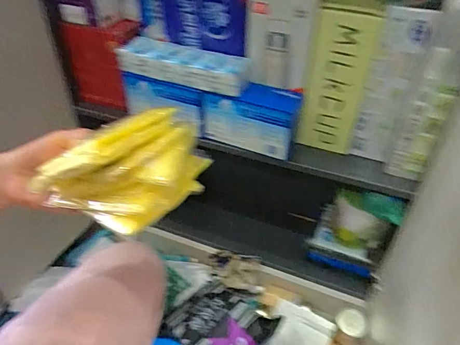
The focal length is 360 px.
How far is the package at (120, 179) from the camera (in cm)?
30.1
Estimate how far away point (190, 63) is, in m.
0.69
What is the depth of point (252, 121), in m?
0.69
